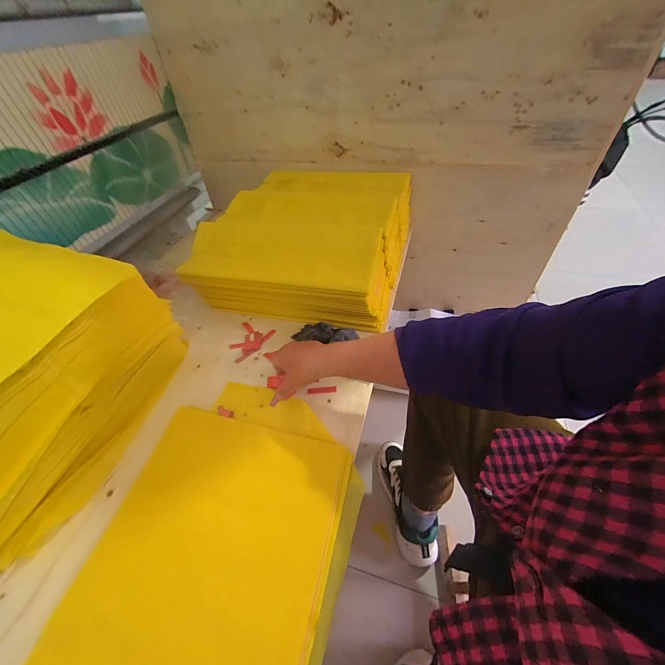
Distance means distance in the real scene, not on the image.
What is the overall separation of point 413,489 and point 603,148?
2.617ft

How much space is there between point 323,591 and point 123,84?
100.5 centimetres

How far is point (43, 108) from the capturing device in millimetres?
530

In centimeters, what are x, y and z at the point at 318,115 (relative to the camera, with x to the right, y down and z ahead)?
(-3.3, -51.6, 70.2)

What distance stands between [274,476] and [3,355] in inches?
13.08

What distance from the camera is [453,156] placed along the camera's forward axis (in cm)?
67.5

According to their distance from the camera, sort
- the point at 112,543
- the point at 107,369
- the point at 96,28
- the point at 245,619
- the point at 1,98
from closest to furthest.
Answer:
the point at 245,619, the point at 112,543, the point at 107,369, the point at 1,98, the point at 96,28

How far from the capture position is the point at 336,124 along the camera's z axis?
0.701 metres

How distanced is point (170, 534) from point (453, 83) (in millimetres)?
902

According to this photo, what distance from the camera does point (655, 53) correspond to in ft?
1.668

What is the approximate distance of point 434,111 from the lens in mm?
637

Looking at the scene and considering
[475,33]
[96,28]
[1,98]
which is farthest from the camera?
[96,28]

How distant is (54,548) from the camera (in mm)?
375

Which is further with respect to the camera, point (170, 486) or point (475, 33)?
point (475, 33)

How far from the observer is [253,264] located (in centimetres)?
53.1

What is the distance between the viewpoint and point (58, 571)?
0.360 m

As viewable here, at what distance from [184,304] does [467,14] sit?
29.82 inches

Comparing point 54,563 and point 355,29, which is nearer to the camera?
point 54,563

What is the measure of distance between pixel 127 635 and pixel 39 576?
6.02 inches

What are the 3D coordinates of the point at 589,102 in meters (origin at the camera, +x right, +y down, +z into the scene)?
(0.493, -0.441, 0.568)

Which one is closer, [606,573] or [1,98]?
[606,573]

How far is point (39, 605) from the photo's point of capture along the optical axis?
34.3 cm

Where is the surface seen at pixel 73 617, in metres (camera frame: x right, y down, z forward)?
(-0.271, 0.299, 0.310)
